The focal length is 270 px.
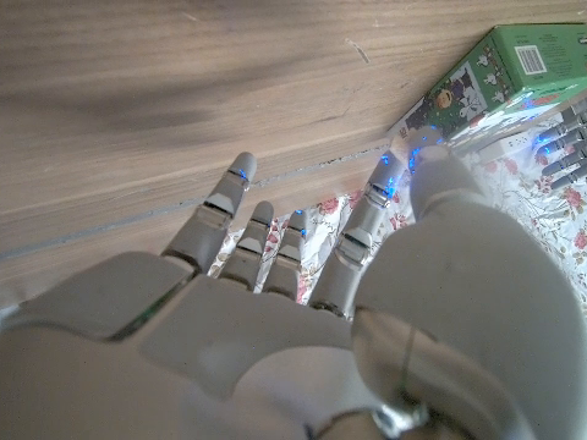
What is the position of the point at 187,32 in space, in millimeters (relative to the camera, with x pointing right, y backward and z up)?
(-46, -129, 76)

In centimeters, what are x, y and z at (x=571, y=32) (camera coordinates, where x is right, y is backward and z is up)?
(25.8, -23.5, 16.1)

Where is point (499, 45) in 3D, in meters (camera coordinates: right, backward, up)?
(0.162, -0.204, 0.126)

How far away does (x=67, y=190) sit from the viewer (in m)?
0.215

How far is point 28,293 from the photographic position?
1.477ft

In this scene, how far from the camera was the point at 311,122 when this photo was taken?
0.249 meters

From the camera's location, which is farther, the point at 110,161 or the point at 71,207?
the point at 71,207

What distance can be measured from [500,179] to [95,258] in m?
1.031

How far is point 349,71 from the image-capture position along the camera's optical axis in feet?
0.641

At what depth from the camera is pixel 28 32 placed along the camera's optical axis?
0.360 feet

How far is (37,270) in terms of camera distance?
0.360 metres

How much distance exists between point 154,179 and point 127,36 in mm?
137

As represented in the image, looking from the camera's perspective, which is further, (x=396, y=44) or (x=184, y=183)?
(x=184, y=183)

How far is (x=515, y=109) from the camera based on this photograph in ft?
0.795

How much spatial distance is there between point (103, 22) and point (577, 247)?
1.201 meters

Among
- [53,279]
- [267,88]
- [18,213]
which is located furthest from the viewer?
[53,279]

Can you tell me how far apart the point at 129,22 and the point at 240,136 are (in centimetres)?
11.3

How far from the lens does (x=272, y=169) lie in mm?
323

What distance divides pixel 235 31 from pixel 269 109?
2.81 inches

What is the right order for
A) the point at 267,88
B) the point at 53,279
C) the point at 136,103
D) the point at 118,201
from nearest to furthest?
the point at 136,103 → the point at 267,88 → the point at 118,201 → the point at 53,279

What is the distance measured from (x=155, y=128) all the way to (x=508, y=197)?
984 millimetres

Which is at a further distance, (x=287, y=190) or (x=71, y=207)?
(x=287, y=190)

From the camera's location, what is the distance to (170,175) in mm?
248
